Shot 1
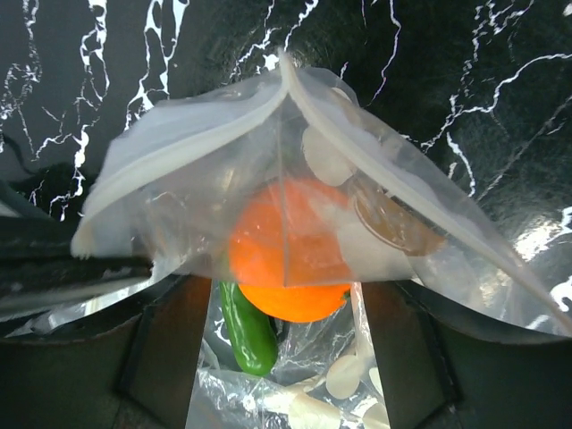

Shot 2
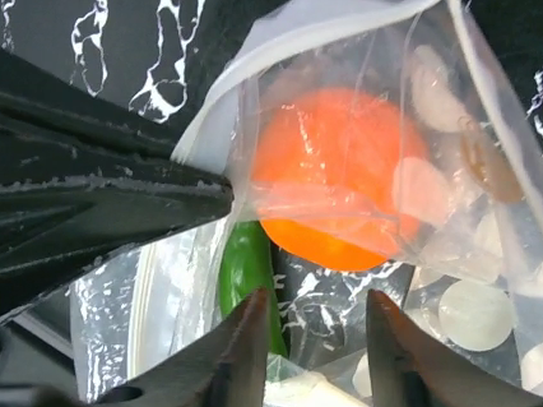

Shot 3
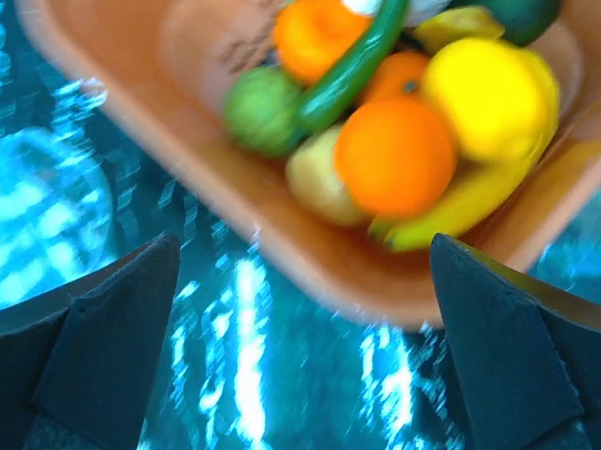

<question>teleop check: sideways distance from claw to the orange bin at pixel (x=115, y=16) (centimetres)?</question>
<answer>Left 16.1 cm.</answer>
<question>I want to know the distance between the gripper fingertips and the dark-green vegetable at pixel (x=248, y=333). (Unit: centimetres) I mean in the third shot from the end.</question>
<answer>Around 10.0 cm.</answer>
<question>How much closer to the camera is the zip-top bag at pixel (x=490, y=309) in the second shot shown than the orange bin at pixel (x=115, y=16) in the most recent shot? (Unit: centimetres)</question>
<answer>12.1 cm.</answer>
